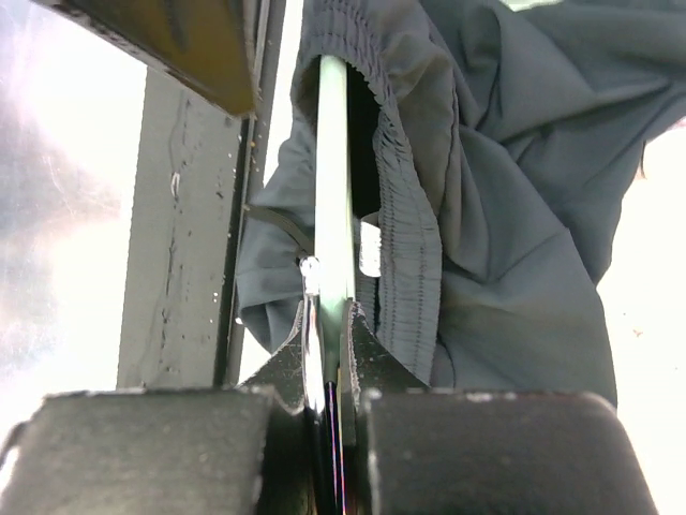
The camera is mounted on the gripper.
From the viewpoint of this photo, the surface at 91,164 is 439 mm away.
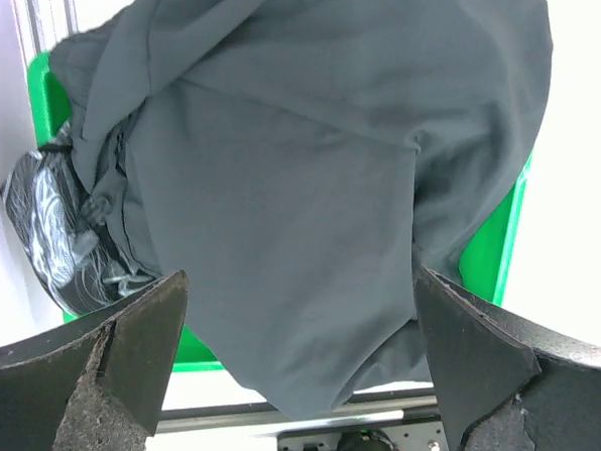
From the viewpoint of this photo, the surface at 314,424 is 442 mm away.
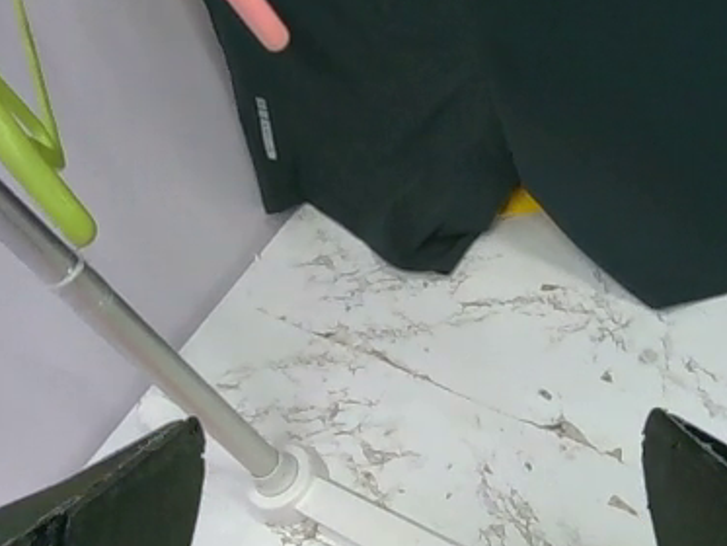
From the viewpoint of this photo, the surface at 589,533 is 459 mm away.
